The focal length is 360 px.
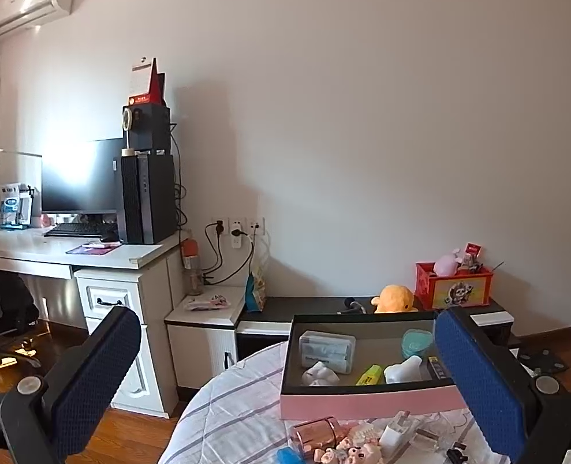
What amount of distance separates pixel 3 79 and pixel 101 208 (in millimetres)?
1353

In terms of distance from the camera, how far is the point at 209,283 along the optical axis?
1.705 m

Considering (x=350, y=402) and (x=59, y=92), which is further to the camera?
(x=59, y=92)

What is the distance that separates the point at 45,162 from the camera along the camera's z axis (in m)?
1.547

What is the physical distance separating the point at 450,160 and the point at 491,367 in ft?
5.529

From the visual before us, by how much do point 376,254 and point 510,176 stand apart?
2.664 feet

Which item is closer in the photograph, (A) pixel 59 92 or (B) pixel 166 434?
(B) pixel 166 434

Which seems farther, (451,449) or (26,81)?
(26,81)

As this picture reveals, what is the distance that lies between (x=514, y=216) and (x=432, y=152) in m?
0.576

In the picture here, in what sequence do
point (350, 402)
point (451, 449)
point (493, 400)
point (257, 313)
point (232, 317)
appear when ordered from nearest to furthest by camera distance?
point (493, 400)
point (451, 449)
point (350, 402)
point (232, 317)
point (257, 313)

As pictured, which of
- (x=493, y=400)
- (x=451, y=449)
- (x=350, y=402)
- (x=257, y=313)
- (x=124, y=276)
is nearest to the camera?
(x=493, y=400)

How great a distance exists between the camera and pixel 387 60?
1494mm

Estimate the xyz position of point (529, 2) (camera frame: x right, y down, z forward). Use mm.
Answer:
(1400, -1270, 1338)

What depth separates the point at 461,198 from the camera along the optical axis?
1.571m

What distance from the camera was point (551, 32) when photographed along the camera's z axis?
135.8 centimetres

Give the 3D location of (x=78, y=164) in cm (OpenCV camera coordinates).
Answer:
(-102.9, -31.8, 153.4)

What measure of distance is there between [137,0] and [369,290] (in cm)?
196.9

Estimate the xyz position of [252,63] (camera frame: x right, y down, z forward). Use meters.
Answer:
(-0.157, -0.795, 1.545)

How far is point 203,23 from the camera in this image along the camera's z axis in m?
1.528

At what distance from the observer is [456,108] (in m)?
1.502

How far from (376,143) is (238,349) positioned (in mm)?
1082

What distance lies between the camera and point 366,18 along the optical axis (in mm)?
1465

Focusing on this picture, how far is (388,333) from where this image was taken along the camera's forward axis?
64.9 cm
